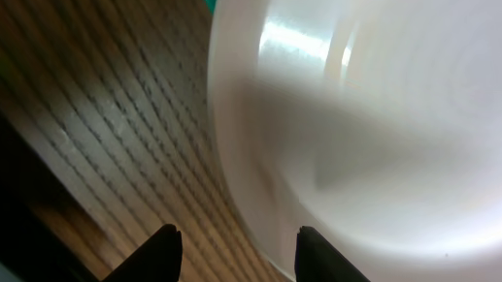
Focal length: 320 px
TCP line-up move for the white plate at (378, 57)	right 4.3 cm, up 5.0 cm
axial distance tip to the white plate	2.5 cm
